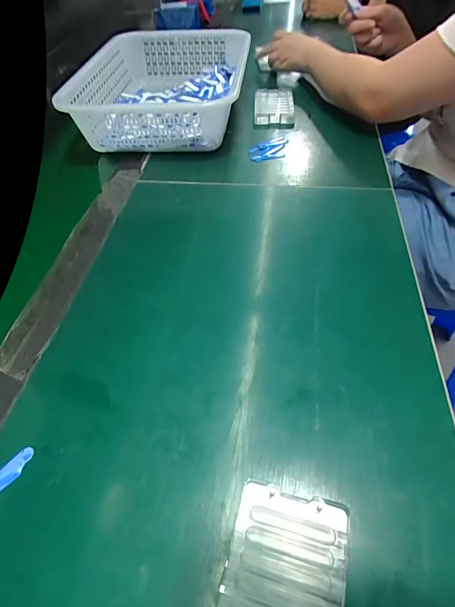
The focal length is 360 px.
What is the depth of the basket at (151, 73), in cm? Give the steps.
Edges: (53, 95), (239, 95)
True span ≈ 32.2 cm
Apparent span = 239 − 53 = 186 px
Depth = focal length × true span ÷ apparent span = 360 × 32.2 ÷ 186 = 62.3 cm
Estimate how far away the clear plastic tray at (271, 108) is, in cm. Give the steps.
Edges: (253, 108), (294, 108)
True span ≈ 7.2 cm
Apparent span = 294 − 253 = 41 px
Depth = focal length × true span ÷ apparent span = 360 × 7.2 ÷ 41 = 63.2 cm
